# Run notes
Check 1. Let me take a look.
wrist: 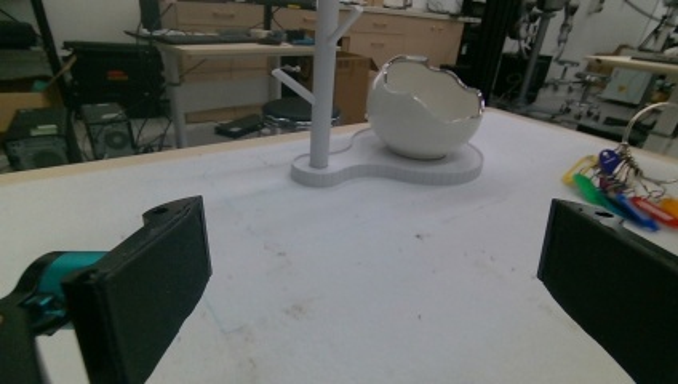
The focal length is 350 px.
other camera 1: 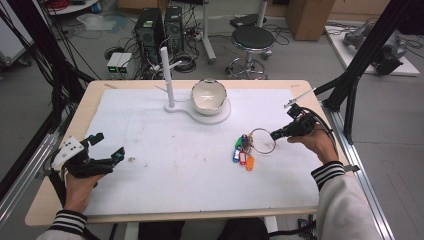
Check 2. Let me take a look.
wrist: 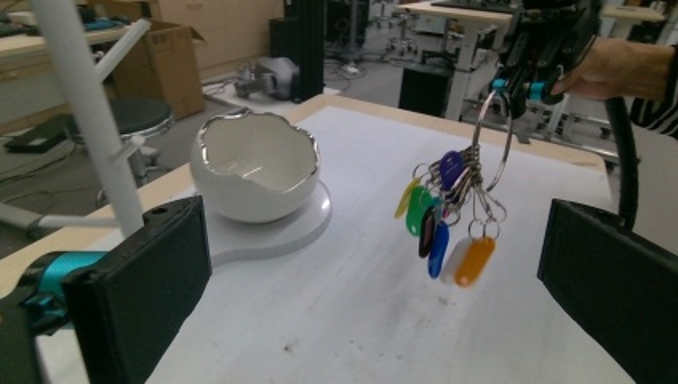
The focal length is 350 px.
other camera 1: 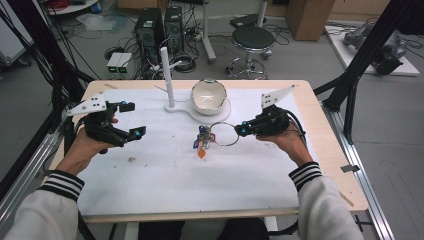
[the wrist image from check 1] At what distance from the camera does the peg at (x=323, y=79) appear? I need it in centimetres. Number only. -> 32.5
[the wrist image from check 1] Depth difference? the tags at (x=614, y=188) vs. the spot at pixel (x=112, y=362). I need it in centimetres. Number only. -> 31.5
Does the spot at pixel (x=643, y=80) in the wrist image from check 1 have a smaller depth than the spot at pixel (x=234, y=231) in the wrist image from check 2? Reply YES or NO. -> NO
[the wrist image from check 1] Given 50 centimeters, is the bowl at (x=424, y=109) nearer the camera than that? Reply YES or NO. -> YES
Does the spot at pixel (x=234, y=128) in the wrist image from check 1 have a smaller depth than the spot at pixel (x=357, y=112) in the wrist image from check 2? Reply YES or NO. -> NO
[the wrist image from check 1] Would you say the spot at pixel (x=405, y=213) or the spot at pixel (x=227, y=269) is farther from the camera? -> spot at pixel (x=405, y=213)
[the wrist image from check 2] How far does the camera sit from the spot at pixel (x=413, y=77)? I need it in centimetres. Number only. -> 226.4
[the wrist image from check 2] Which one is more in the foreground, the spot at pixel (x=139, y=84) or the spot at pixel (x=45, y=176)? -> spot at pixel (x=45, y=176)
